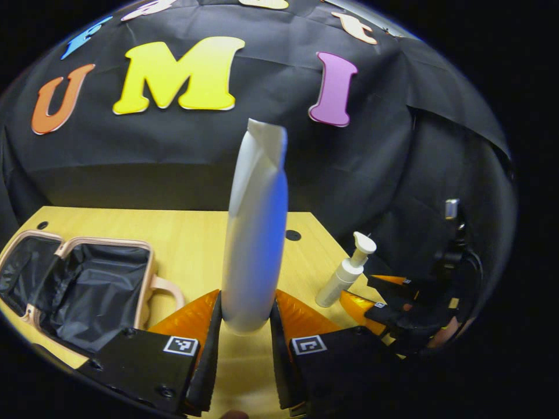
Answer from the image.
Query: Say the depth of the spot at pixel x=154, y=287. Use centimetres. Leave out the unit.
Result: 24
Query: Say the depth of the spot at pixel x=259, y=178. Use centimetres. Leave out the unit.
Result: 8
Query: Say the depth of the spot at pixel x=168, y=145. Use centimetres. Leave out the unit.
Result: 39
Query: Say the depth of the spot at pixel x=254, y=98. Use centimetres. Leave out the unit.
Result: 40
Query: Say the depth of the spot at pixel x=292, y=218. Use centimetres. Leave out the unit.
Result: 62
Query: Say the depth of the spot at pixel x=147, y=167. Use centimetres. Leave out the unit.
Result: 40
